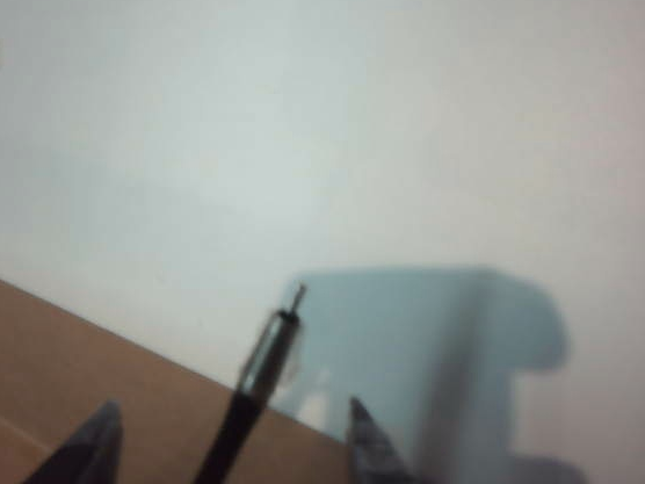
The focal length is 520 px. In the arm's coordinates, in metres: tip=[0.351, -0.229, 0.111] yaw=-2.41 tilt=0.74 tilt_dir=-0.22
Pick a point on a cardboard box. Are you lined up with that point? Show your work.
Cardboard box: pixel (7, 370)
Spot straight below the gripper: (374, 347)
Offset right in the picture ≈ -0.096 m
Offset up in the picture ≈ -0.009 m
Picture right, in the arm's axes = (cos(yaw), sin(yaw)) = (cos(-2.41), sin(-2.41)) = (-0.744, -0.668)
Picture up, in the arm's axes = (-sin(yaw), cos(yaw)) = (0.668, -0.744)
Move = offset right · picture right + offset up · picture up = -0.096 · (-0.744, -0.668) + (-0.009) · (0.668, -0.744) = (0.065, 0.071) m
Target = tip + move = (0.351, -0.229) + (0.065, 0.071) = (0.416, -0.158) m
Length of the move = √(0.065² + 0.071²) = 0.096 m
Lined up (within 0.02 m)? 0.096 ≥ 0.02, so no
